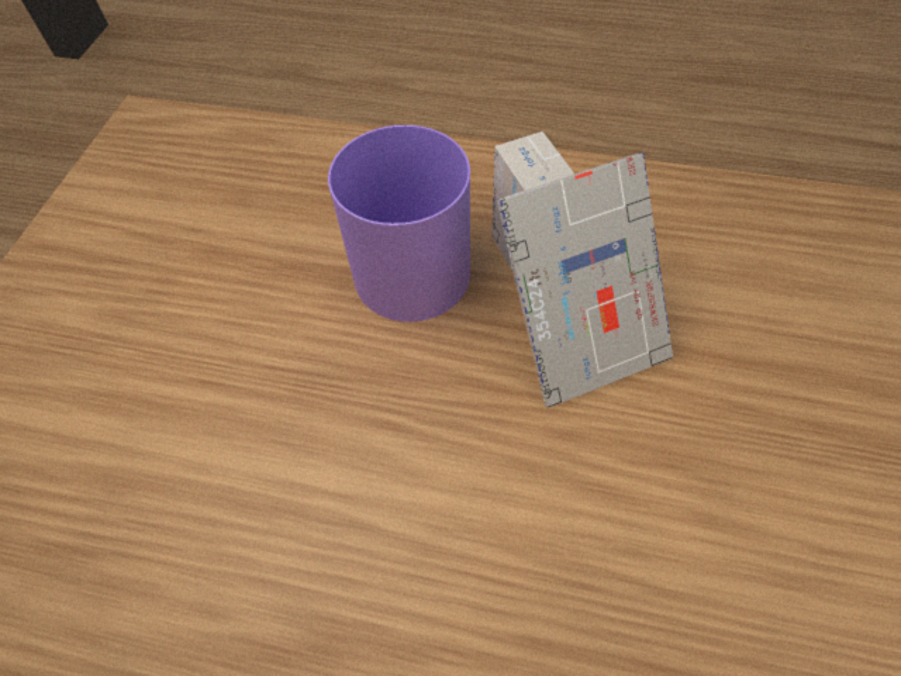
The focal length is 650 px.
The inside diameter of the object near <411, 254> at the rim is 97 millimetres.
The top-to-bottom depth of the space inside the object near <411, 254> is 112 millimetres.
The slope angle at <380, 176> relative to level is 90°.
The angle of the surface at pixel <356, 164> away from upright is 0°.
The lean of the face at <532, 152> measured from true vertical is 90°.
